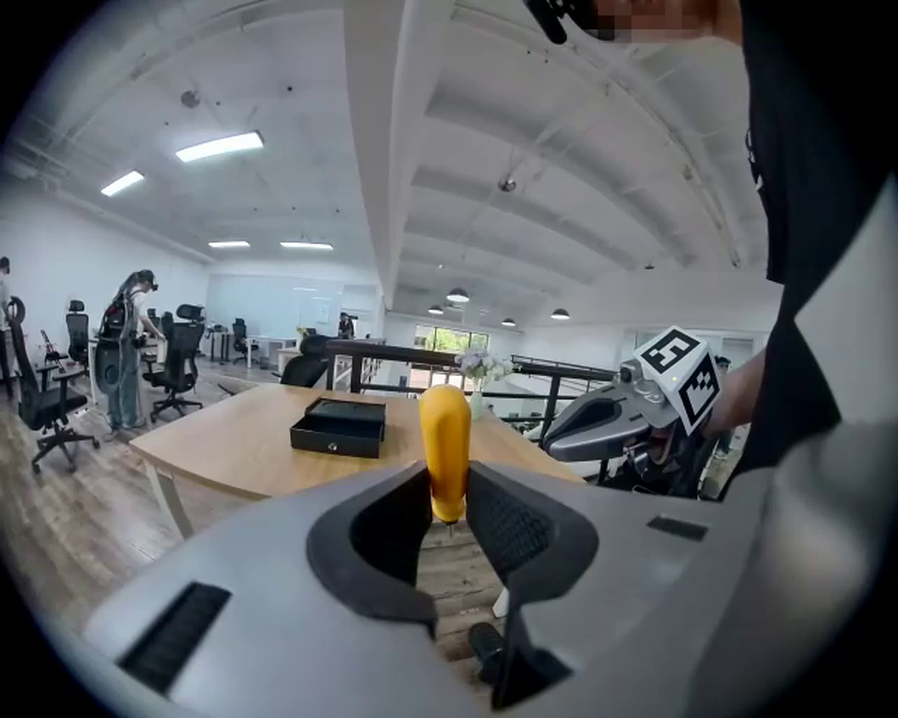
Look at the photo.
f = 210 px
To fit around the screwdriver located at (444, 446), the fingers should spread 2 cm.
